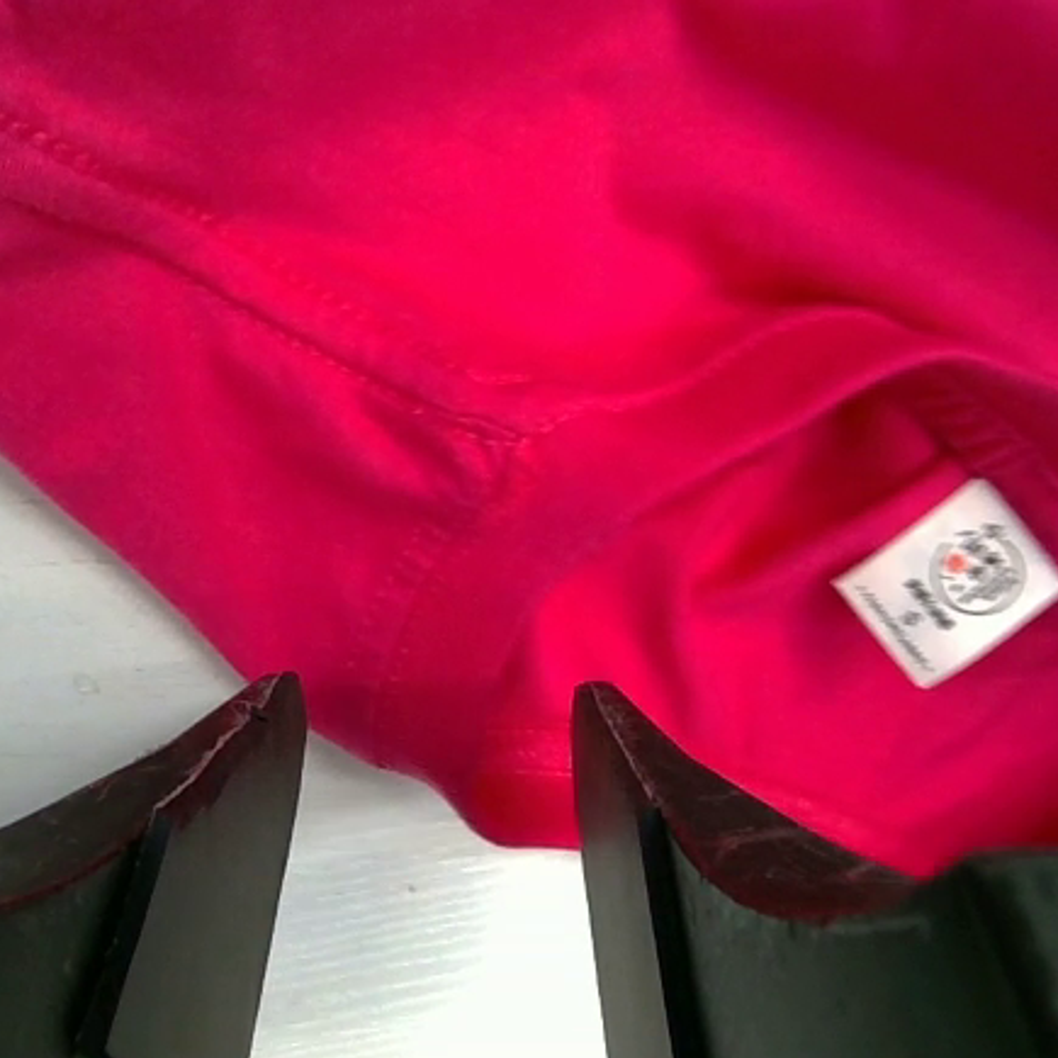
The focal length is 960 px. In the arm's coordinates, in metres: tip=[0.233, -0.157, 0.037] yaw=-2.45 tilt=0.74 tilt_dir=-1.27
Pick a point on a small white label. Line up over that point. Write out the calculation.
Small white label: pixel (964, 577)
Spot straight below the gripper: (417, 682)
Error right in the image ≈ 0.100 m
Error up in the image ≈ 0.014 m
Image right, in the arm's axes = (cos(yaw), sin(yaw)) = (cos(-2.45), sin(-2.45)) = (-0.770, -0.638)
Image up, in the arm's axes = (-sin(yaw), cos(yaw)) = (0.638, -0.770)
Move = error right × image right + error up × image up = 0.100 × (-0.770, -0.638) + 0.014 × (0.638, -0.770) = (-0.068, -0.075) m
Goal = tip + move = (0.233, -0.157) + (-0.068, -0.075) = (0.165, -0.232) m
Length of the move = √((-0.068)² + (-0.075)²) = 0.101 m
Lined up already (within 0.02 m)? 0.101 ≥ 0.02, so no
